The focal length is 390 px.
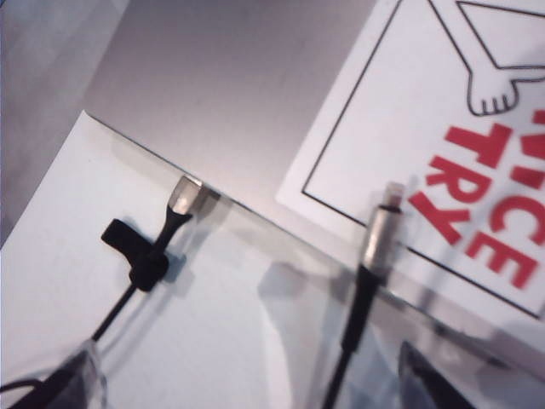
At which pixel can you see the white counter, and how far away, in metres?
(230, 332), 0.153 metres

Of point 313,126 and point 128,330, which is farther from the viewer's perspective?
point 128,330

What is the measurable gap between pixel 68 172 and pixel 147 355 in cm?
12.3

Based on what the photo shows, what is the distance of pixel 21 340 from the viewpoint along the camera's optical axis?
21.8 centimetres

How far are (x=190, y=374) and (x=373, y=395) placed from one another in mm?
75

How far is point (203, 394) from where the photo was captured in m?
0.15

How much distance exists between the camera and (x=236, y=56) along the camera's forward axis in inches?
6.28

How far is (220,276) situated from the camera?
16.2 centimetres

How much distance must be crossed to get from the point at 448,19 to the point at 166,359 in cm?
16.6

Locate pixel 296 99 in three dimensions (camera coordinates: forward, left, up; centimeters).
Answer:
(14.2, -0.6, 3.9)

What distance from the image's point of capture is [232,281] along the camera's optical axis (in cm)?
15.8

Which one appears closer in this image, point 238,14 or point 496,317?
point 496,317

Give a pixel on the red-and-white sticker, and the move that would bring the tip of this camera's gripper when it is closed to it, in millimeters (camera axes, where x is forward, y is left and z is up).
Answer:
[464, 128], offset (19, -63, 61)

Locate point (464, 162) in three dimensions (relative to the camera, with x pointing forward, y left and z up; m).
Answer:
(0.112, -0.053, 0.012)

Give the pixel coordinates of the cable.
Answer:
(358, 315)

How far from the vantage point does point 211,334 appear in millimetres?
157

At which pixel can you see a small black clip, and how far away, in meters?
(136, 251), 0.184 meters

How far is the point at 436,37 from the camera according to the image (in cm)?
12.3

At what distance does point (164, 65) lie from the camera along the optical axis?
178 millimetres

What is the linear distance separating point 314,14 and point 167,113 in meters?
0.07

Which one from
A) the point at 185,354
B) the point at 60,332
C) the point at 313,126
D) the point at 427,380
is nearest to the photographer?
the point at 427,380
